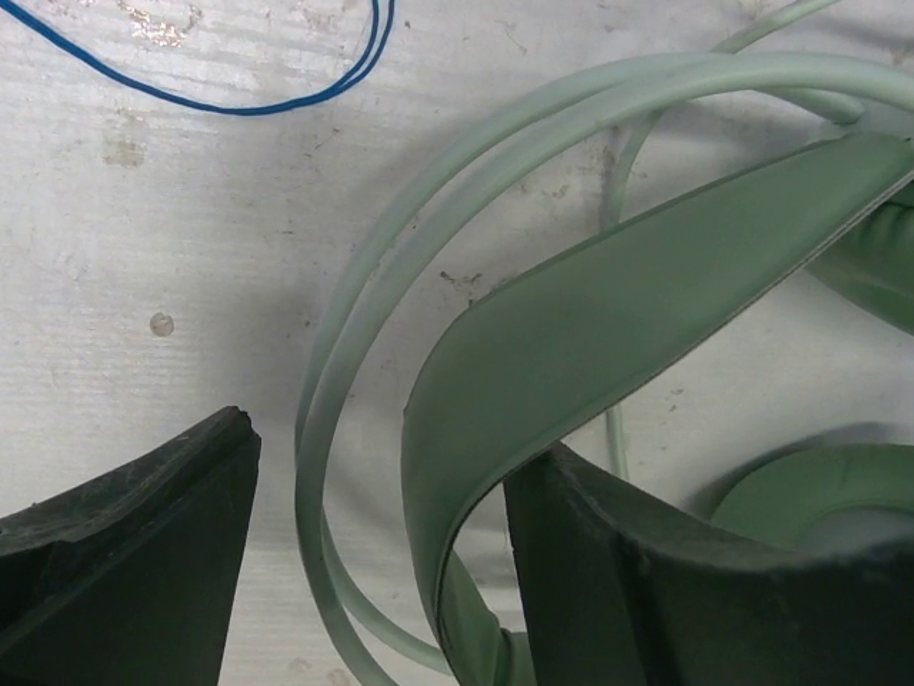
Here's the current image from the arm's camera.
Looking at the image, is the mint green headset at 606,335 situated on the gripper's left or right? right
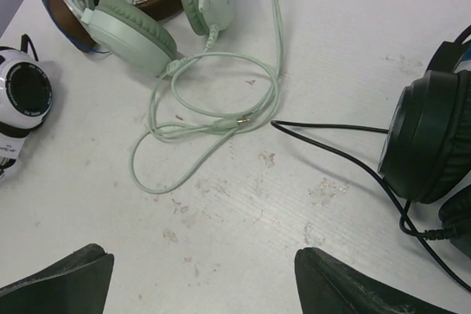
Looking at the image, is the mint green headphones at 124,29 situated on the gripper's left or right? left
